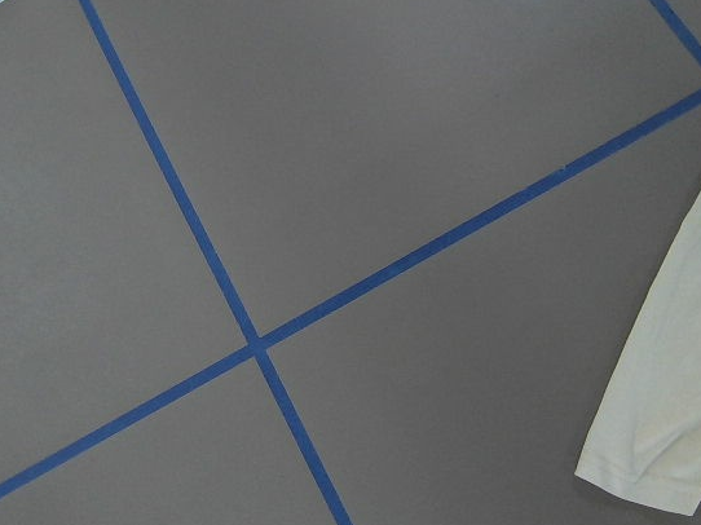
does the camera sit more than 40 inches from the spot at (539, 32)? No
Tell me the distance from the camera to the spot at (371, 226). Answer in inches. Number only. 18.3
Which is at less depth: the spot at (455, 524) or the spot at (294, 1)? spot at (455, 524)
